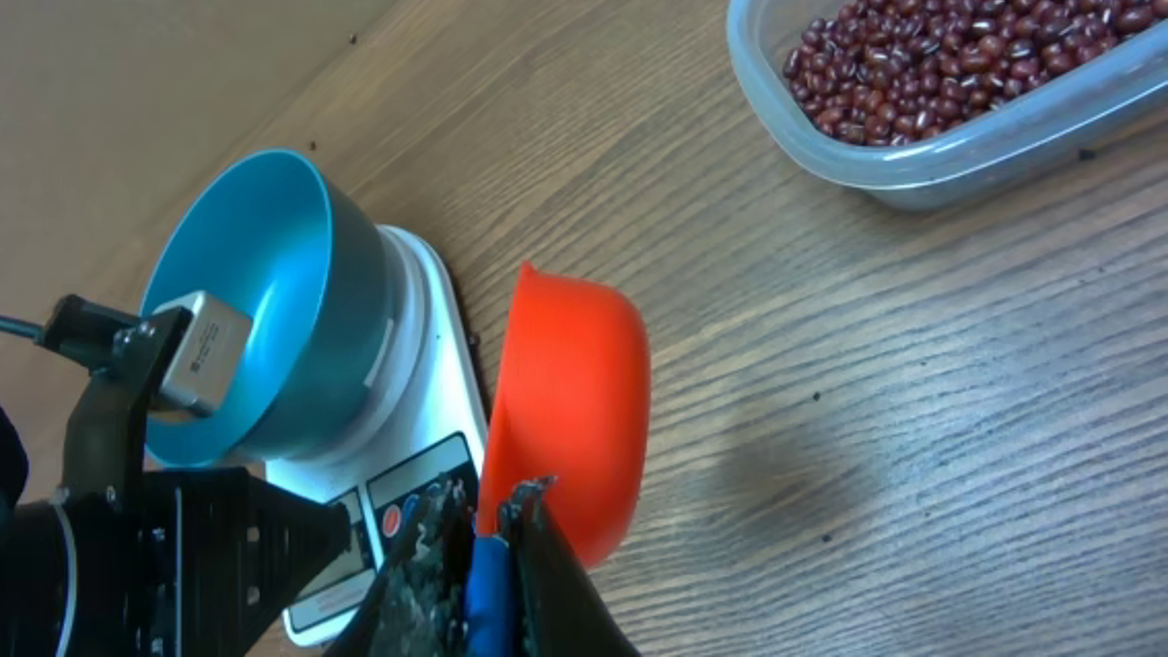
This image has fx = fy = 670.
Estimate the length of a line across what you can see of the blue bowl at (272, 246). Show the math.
True span ≈ 15.9 cm
Edges: (263, 153), (272, 456)
Span in pixels = √((272 − 263)² + (456 − 153)²) = 303 px
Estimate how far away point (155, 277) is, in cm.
38.6
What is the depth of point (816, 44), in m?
0.26
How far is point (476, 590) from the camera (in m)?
0.07
